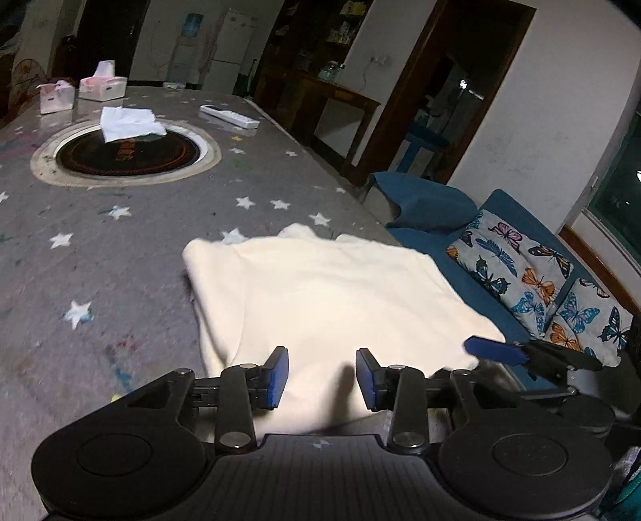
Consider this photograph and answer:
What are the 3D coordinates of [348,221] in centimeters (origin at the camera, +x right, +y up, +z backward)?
(3.5, 8.0, -38.8)

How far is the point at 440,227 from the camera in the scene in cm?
135.4

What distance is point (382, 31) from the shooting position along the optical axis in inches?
77.30

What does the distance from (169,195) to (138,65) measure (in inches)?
185.72

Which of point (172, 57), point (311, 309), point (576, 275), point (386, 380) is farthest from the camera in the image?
point (172, 57)

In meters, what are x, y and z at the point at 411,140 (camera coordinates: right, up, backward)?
(0.919, 1.453, -2.731)

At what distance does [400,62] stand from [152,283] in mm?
2624

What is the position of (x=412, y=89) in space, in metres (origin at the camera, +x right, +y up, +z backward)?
(0.739, 1.586, -2.005)

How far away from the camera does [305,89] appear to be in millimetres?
1812

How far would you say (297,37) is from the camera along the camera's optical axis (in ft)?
10.249

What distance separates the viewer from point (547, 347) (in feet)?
0.662

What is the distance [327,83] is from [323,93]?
86 mm

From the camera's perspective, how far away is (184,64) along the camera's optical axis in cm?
318.0

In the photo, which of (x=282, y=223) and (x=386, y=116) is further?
(x=386, y=116)

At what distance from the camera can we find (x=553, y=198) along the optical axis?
126.5 cm

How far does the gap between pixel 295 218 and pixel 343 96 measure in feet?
7.061

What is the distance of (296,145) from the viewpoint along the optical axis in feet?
1.903

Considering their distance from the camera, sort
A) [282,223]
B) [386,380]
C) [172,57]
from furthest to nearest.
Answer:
[172,57], [282,223], [386,380]

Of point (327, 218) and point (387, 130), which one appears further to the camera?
point (387, 130)

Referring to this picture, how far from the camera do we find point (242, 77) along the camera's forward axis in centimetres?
361.9

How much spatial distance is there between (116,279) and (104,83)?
2.153 feet

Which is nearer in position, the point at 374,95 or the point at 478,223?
the point at 478,223

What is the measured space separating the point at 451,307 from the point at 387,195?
955 millimetres
